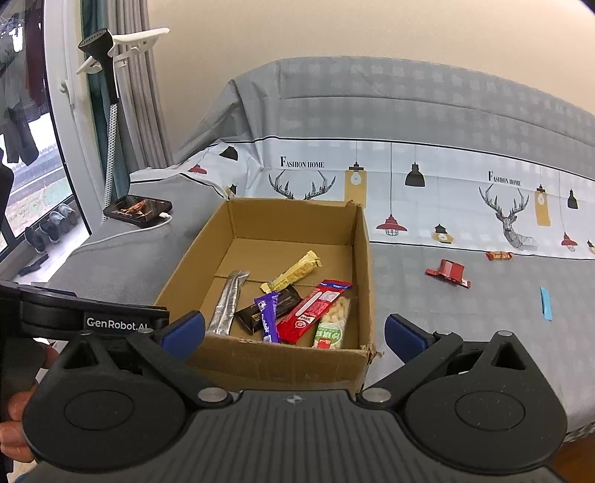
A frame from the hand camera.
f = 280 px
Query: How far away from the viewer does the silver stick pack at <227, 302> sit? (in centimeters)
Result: It's about 46.0 cm away.
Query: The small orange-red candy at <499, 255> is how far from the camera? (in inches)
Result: The camera is 21.9 in from the small orange-red candy at <499, 255>.
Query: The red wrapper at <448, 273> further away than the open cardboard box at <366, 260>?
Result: Yes.
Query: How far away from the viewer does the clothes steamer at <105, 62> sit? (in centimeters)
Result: Its depth is about 54.7 cm.
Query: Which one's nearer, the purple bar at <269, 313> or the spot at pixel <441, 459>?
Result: The spot at pixel <441, 459> is nearer.
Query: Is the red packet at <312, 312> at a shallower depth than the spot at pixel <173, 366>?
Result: No.
